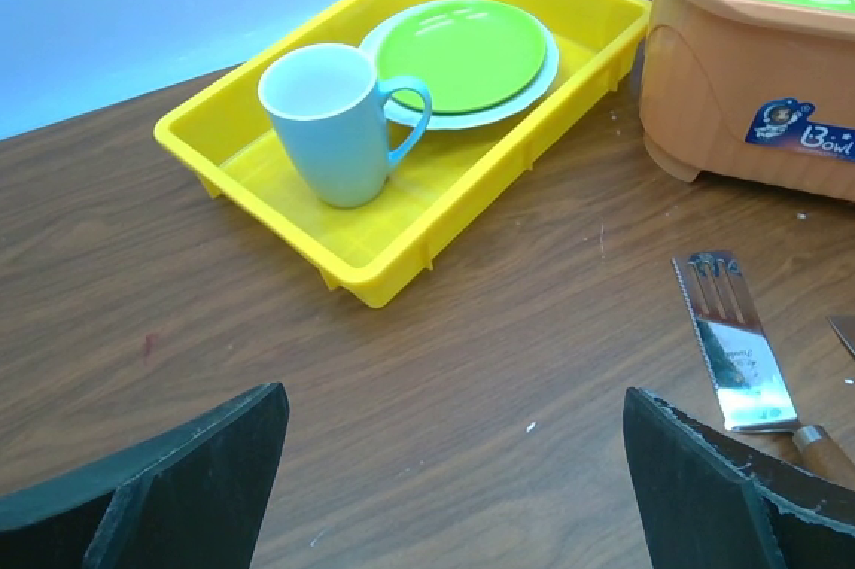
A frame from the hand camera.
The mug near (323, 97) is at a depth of 42.4 centimetres.
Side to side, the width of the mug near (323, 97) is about 11.5 centimetres.
